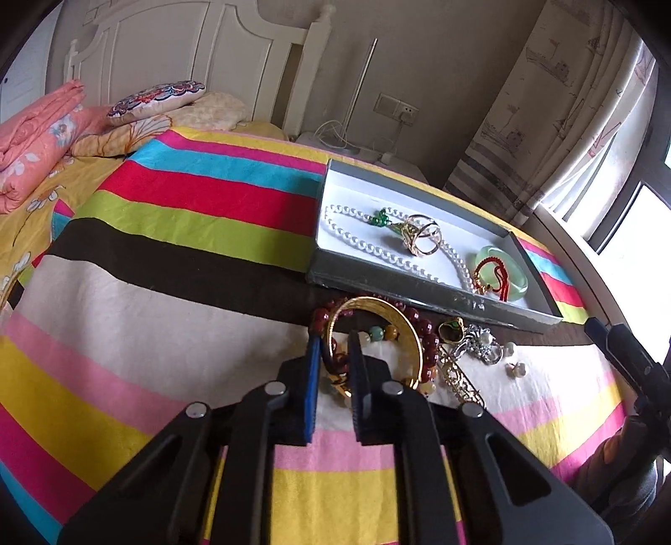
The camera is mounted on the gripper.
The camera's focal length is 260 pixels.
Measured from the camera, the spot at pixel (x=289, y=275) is 18.1 cm away.
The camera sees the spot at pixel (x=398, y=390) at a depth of 7.7 cm.
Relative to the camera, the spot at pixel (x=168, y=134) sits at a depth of 27.7 cm.
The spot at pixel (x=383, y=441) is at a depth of 6.8 cm.
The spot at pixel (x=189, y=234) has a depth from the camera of 17.9 cm.
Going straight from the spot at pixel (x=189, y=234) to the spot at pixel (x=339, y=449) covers 18.0 cm.
